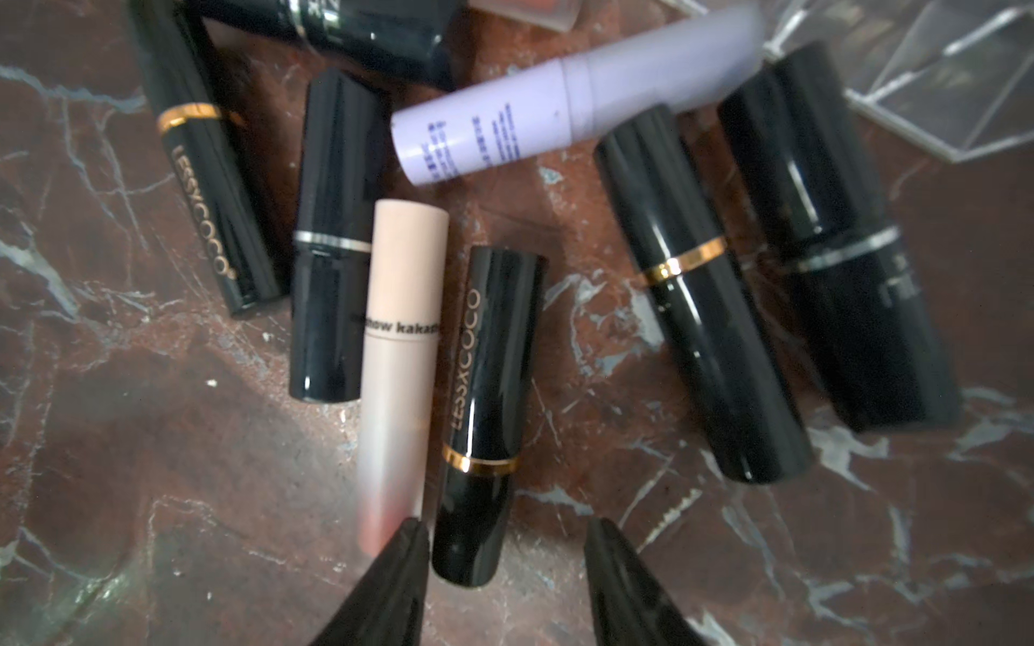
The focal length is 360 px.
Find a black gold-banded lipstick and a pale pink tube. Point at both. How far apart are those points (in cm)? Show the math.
Black gold-banded lipstick: pixel (487, 413), depth: about 8.6 cm
Pale pink tube: pixel (400, 347), depth: about 8.9 cm
Gap across the image: about 2.6 cm
Depth gap = 8.9 - 8.6 = 0.3 cm
Total distance = sqrt(gap across the image^2 + depth gap^2) = sqrt(2.6^2 + 0.3^2) = 2.6 cm
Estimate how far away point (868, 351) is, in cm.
7.4
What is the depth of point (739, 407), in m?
0.078
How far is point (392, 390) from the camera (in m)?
0.091
